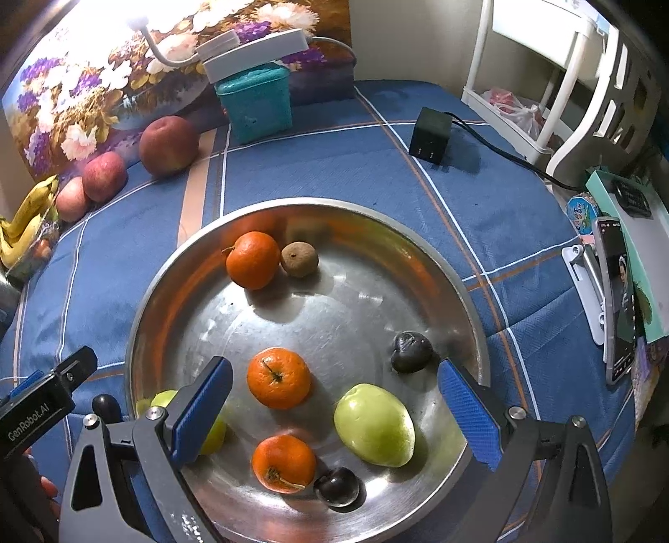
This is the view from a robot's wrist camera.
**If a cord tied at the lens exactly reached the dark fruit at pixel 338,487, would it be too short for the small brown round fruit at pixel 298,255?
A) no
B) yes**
B) yes

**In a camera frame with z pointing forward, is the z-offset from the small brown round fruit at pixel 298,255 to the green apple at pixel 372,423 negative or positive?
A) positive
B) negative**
B) negative

